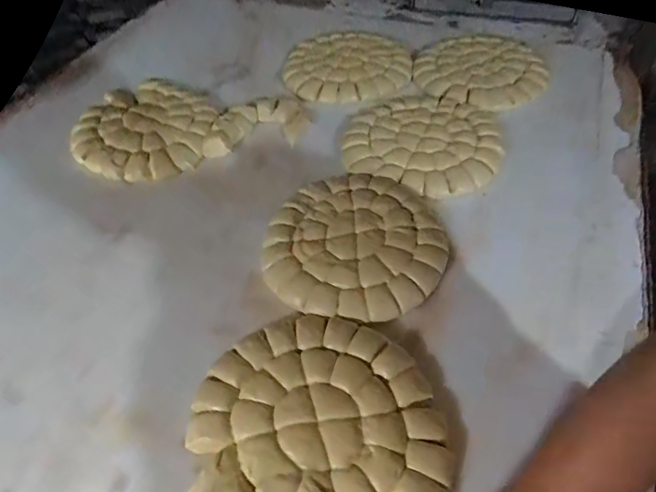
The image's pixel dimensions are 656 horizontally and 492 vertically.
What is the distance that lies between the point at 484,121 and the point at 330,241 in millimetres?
405

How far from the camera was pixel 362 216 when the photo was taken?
2.285 feet

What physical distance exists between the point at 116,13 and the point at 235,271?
1.889m

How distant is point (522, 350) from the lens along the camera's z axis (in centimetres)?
61.6

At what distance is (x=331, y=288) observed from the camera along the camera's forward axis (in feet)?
2.030

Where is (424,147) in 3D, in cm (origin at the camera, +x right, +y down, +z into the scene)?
(17.0, -17.3, 81.0)

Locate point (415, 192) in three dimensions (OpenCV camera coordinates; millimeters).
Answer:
(144, -87, 755)

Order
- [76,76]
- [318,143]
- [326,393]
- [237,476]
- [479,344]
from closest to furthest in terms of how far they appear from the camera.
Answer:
[237,476], [326,393], [479,344], [318,143], [76,76]

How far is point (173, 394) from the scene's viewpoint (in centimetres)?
56.9

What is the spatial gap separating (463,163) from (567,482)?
1.728 ft

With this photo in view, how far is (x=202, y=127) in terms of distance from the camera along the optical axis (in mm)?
846

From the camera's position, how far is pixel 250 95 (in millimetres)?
995

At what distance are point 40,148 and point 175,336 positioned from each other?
693mm

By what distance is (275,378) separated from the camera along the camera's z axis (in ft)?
1.739

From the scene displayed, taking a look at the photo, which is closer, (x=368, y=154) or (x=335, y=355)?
(x=335, y=355)

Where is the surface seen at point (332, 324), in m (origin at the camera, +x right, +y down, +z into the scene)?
(0.005, 0.100, 0.586)

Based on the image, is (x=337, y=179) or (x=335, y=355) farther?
(x=337, y=179)

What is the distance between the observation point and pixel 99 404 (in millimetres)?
553

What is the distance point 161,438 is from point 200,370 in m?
0.090

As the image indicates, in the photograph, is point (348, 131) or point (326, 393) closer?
point (326, 393)

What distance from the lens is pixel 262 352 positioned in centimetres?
55.2

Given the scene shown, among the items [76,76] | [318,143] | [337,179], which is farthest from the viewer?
[76,76]
